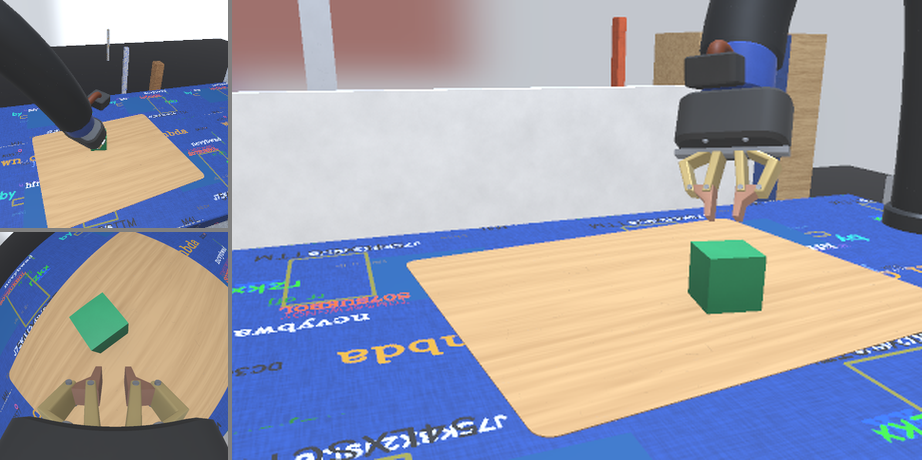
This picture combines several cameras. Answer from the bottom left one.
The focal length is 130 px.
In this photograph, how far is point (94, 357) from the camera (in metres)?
0.16

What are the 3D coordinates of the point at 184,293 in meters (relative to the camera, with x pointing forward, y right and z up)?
(0.161, 0.106, 0.080)

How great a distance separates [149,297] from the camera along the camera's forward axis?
16.5 cm

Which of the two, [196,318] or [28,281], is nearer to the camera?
[196,318]

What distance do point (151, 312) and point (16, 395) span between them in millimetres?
261

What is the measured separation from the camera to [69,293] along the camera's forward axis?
0.18 m

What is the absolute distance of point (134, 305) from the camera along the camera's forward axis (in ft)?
0.54

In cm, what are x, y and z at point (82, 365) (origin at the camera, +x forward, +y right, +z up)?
(16.3, -4.1, -2.6)

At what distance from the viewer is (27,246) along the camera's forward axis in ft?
4.81

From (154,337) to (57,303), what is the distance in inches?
5.98

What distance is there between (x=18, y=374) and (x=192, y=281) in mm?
329

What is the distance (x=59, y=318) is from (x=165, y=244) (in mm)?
235

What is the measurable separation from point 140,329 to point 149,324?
0.01m

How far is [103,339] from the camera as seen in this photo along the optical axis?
120 mm

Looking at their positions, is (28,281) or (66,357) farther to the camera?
(28,281)

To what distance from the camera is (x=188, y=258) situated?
167 mm

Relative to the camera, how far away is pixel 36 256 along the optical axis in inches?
8.09

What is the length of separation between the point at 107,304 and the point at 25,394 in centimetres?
19.3

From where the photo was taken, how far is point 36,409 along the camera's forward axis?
163 millimetres

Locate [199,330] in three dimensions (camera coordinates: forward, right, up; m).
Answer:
(0.153, 0.121, 0.022)
